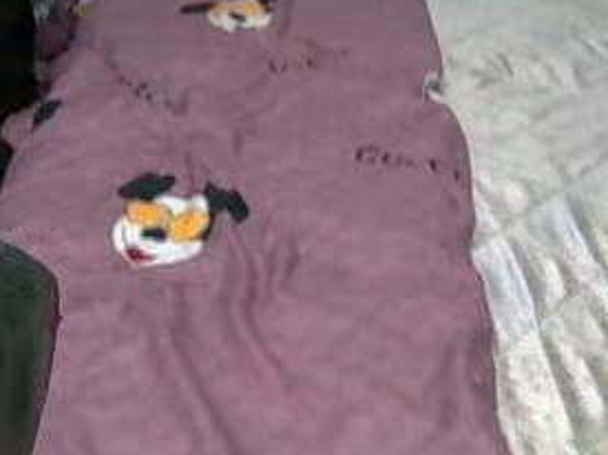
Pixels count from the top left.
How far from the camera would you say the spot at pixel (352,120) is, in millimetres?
915mm
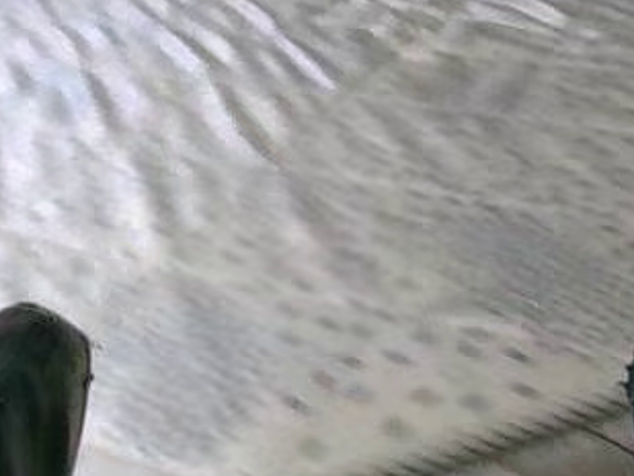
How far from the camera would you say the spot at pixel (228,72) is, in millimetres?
562mm
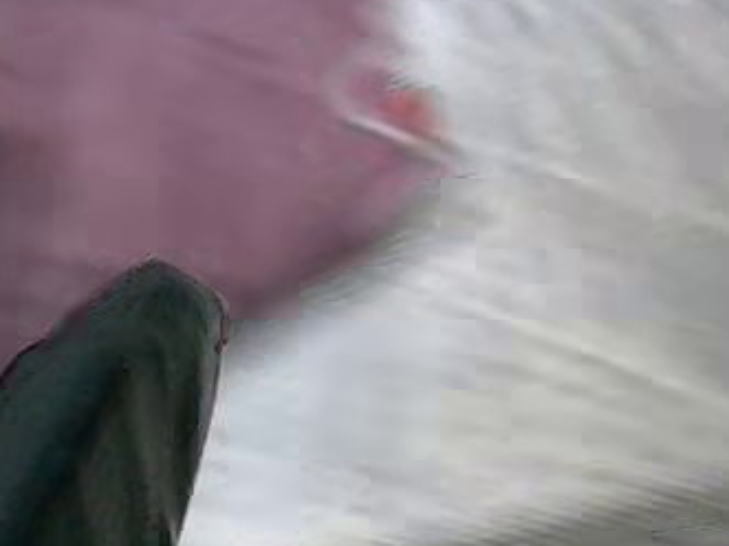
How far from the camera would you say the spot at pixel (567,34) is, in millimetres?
552mm
